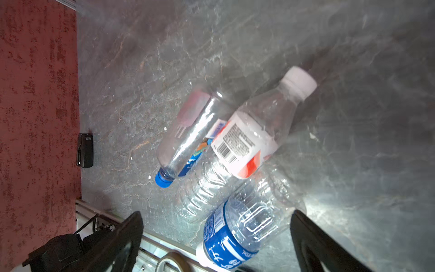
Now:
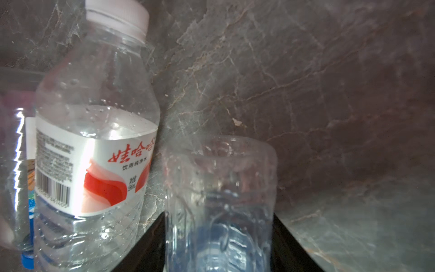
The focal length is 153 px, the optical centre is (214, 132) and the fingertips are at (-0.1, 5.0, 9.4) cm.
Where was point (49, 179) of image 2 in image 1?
[230, 151]
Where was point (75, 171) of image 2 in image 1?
[247, 155]
